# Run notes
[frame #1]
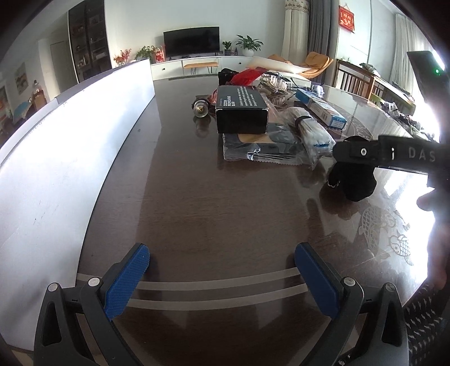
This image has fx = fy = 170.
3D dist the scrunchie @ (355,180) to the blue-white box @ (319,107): 0.197 m
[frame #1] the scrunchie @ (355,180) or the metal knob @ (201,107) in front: the scrunchie
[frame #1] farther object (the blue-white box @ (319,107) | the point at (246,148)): the blue-white box @ (319,107)
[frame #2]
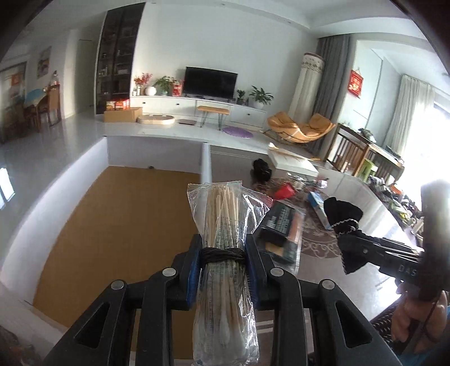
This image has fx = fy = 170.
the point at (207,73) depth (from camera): 2.366 m
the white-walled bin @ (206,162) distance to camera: 0.371 m
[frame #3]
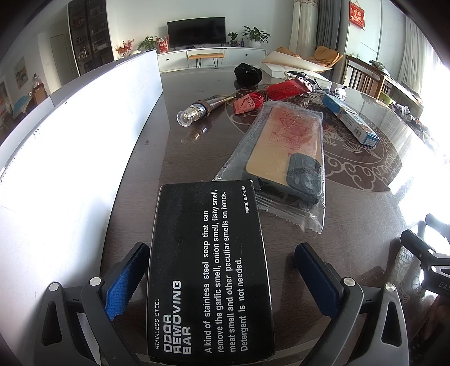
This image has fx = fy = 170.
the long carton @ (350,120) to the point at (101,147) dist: 0.340 m
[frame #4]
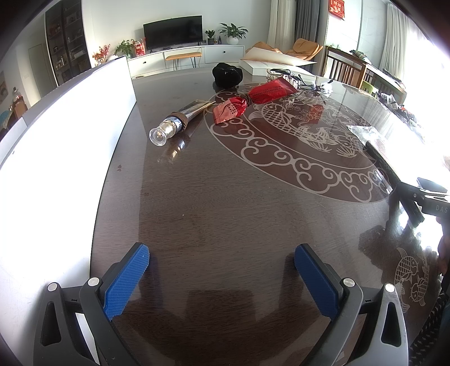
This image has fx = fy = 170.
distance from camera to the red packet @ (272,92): 0.190 m
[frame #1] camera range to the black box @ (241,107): 0.166 m
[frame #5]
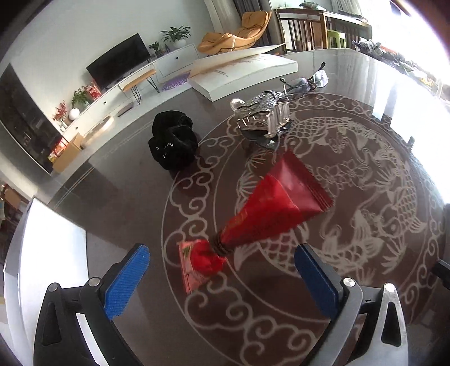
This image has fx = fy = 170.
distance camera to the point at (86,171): 0.295 m
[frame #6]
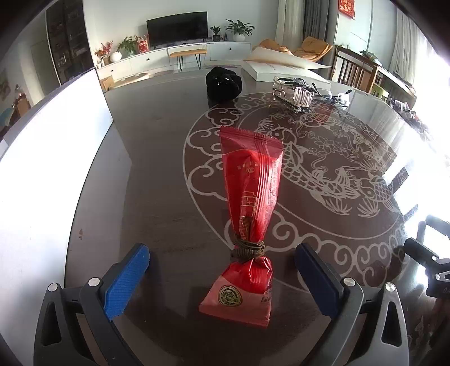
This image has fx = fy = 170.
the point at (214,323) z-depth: 0.086 m
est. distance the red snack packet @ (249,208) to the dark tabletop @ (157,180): 0.098 m
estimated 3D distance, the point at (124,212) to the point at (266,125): 0.185 m
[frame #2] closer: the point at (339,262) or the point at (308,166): the point at (339,262)
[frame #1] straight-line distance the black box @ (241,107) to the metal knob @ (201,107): 0.087 m
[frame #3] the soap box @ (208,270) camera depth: 0.074 m
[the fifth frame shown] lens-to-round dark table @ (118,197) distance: 0.208 m
